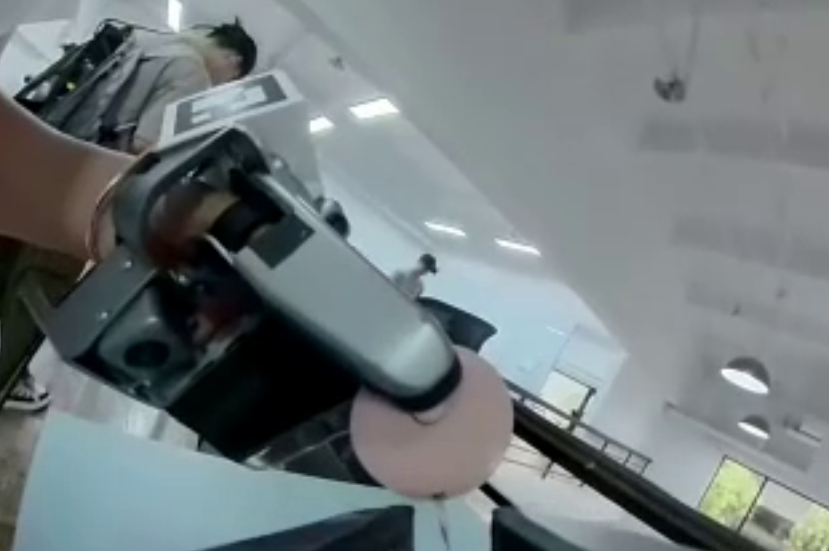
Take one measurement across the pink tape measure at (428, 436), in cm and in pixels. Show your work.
Physical size ~ 5.2 cm
Edge pixels: (360, 464), (508, 404)
Size in the image = sqrt((508 - 360)**2 + (464 - 404)**2) = 160 px
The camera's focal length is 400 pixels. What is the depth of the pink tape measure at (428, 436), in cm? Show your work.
Depth = focal length * physical size / size in the image = 400 * 5.2 / 160 = 13.0 cm
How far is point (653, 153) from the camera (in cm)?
351.2
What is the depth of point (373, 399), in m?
0.13
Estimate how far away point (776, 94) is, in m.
2.22
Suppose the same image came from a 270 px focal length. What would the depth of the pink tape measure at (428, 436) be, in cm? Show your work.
Depth = focal length * physical size / size in the image = 270 * 5.2 / 160 = 8.8 cm
